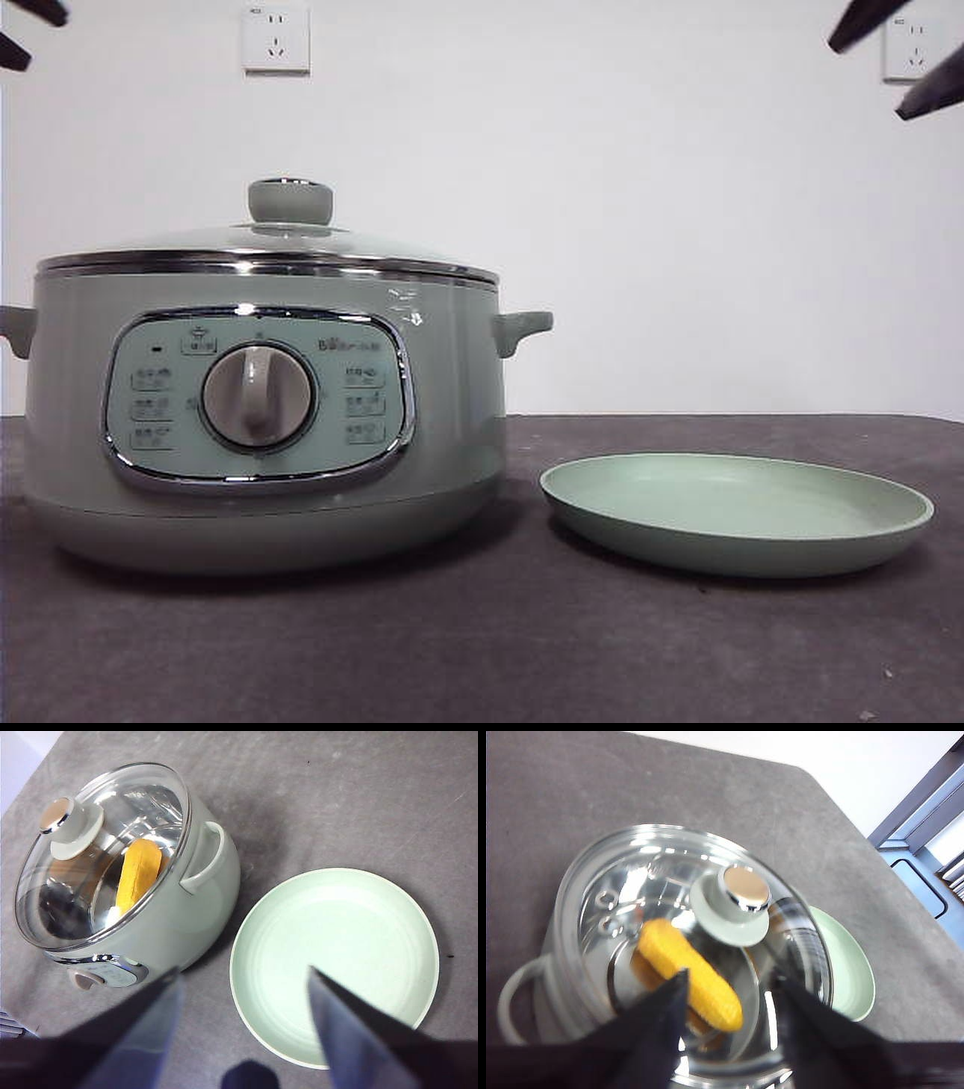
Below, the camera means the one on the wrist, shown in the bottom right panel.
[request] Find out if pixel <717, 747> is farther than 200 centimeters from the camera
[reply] No
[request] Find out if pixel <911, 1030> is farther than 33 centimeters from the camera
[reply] Yes
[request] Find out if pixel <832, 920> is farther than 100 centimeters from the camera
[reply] No
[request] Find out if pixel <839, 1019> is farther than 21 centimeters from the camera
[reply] No
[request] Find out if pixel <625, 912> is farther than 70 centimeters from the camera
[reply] No
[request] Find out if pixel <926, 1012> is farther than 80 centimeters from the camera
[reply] No
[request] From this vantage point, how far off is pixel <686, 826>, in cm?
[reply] 60 centimeters
